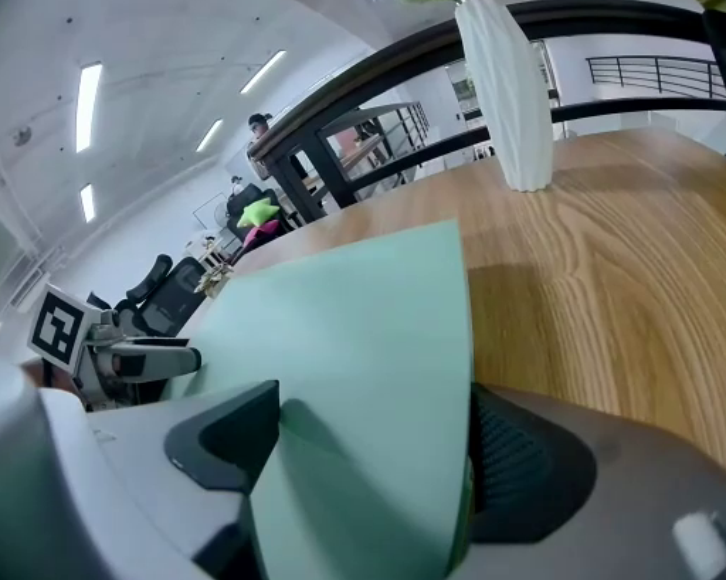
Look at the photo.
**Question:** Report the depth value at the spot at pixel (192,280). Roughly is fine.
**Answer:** 108 centimetres.

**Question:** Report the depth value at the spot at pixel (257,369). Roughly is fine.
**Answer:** 11 centimetres.

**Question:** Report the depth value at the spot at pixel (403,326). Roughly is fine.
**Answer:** 9 centimetres.

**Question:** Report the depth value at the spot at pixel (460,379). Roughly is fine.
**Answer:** 7 centimetres.

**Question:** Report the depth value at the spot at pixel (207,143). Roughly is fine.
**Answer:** 415 centimetres.

